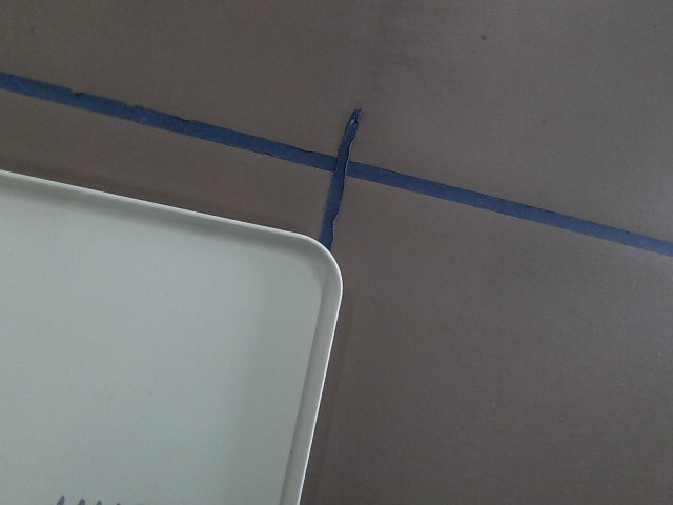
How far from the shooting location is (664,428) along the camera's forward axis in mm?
368

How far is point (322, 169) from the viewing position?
318 millimetres

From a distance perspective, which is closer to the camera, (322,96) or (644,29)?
(322,96)

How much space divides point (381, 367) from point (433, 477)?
0.085 meters

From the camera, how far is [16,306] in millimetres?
284

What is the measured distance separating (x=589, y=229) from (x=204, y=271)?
271mm

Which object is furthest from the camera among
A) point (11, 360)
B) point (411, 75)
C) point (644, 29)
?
point (644, 29)

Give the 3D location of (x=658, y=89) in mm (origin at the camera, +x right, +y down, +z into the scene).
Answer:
(240, -123, 363)

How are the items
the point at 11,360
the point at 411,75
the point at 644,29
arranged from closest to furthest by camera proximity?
the point at 11,360, the point at 411,75, the point at 644,29

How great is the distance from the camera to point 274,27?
31.1 cm

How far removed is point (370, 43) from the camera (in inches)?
12.69

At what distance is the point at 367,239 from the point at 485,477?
186mm

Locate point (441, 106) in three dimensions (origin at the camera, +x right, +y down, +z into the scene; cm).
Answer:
(7.1, -10.1, 33.2)

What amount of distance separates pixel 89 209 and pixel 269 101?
0.127 metres

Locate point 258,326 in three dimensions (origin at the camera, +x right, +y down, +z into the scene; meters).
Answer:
(-0.050, 0.045, 0.309)

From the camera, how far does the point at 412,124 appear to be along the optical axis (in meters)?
0.328

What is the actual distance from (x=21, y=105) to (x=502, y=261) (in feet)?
1.045

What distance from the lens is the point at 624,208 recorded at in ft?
1.177

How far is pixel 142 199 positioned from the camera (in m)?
0.297

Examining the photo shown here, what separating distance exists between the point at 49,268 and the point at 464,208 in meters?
0.264

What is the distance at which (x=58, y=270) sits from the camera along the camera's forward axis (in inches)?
11.33

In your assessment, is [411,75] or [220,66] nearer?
[220,66]

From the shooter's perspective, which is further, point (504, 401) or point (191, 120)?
point (504, 401)
